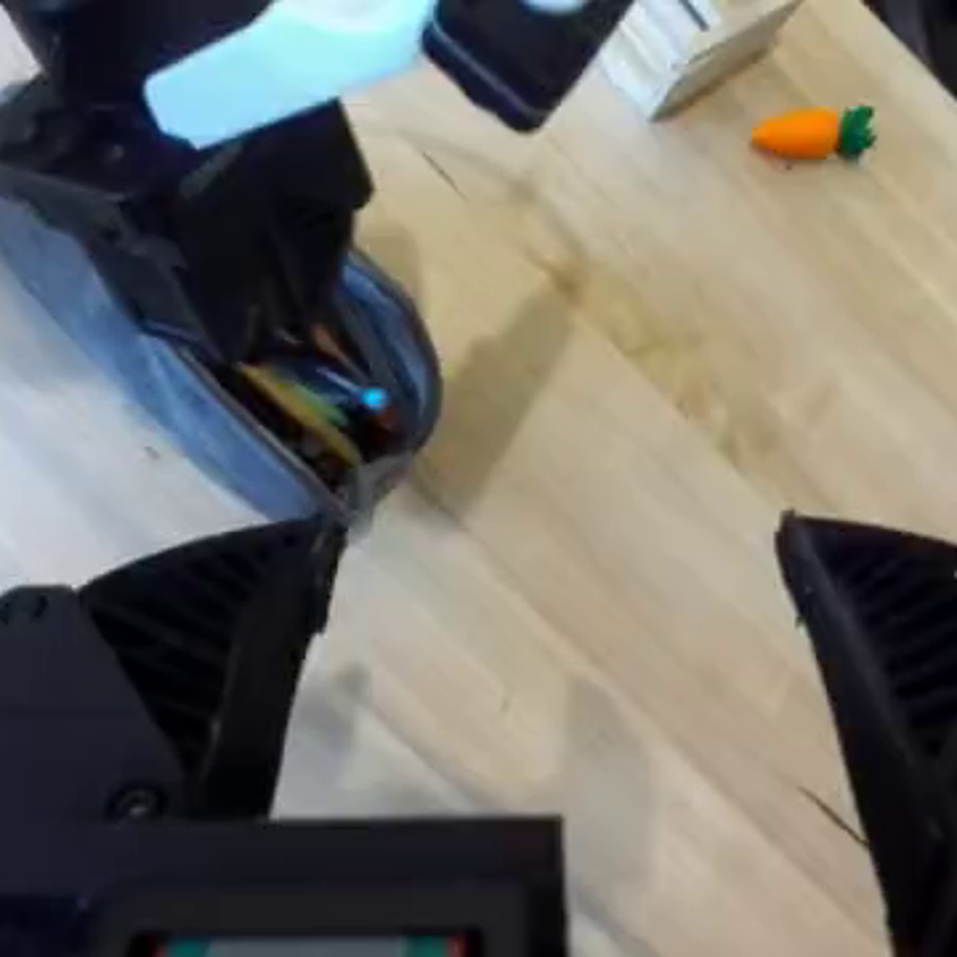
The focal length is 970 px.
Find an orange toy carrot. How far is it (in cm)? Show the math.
Pixel: (812, 131)
Edges: (753, 132), (873, 132)
Span in the image = 873 − 753 = 120 px
Physical span ≈ 7.6 cm
Depth = focal length × physical span / span in the image = 970 × 7.6 / 120 = 61.4 cm
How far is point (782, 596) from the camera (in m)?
0.529
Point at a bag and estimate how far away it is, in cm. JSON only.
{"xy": [195, 400], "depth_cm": 40.7}
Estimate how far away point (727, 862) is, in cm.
48.5
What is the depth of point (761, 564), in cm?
52.9
